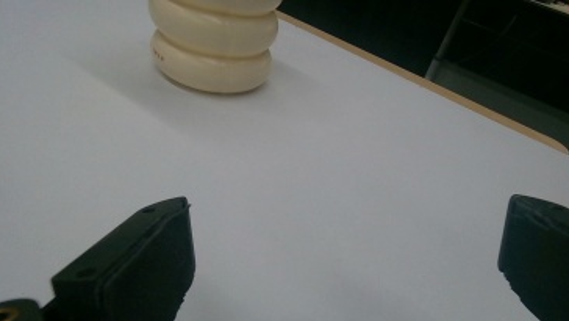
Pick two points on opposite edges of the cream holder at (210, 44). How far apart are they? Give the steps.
Real size ≈ 9.4 cm
Edges: (152, 46), (269, 46)
Size in pixels = 269 − 152 = 117 px
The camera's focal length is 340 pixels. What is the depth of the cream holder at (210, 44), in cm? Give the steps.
Depth = focal length × real size / size in pixels = 340 × 9.4 / 117 = 27.3 cm
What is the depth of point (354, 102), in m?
0.350
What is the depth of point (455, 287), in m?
0.200
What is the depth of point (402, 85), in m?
0.426
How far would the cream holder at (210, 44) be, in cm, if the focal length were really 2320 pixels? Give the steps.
Depth = focal length × real size / size in pixels = 2320 × 9.4 / 117 = 186.4 cm
